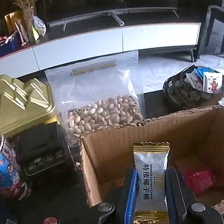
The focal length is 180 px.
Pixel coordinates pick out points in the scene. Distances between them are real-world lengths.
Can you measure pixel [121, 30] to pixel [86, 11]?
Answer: 0.4 meters
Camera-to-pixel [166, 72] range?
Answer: 1.4 meters
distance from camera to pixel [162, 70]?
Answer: 1.4 meters
